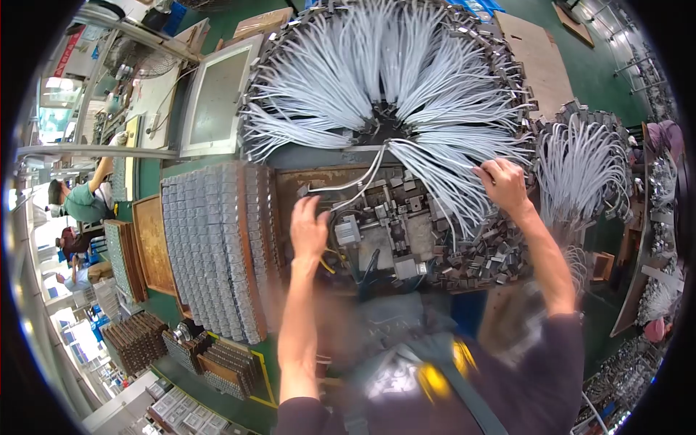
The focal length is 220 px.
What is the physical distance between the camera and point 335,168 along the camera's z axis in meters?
0.620

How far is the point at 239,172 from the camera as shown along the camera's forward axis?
1.627 ft

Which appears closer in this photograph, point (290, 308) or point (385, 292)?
point (290, 308)

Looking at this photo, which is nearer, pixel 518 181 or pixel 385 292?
pixel 518 181

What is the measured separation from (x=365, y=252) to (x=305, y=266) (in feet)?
0.675

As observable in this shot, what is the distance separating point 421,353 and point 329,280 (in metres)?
0.407

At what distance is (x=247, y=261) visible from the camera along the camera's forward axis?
0.509 metres

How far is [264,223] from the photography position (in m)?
0.582

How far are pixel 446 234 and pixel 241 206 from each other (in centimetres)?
52.8

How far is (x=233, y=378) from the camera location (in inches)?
54.72

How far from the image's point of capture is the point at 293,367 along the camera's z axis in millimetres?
317

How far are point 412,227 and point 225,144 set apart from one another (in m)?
0.715

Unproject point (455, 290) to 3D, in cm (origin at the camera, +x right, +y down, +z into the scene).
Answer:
(31.8, 23.5, 61.7)

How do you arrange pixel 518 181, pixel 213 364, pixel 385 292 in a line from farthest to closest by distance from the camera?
pixel 213 364 → pixel 385 292 → pixel 518 181

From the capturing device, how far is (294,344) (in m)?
0.357

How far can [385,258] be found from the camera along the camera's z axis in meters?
0.581

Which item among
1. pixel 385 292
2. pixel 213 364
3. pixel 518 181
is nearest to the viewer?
pixel 518 181

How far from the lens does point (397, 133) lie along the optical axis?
26.38 inches

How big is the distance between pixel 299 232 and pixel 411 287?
0.388m

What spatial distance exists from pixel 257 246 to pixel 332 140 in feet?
1.140

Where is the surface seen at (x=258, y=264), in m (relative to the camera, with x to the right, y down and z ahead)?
(-0.254, 0.134, 0.554)

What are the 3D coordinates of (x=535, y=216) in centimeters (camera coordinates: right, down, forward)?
(35.6, 0.3, 32.8)
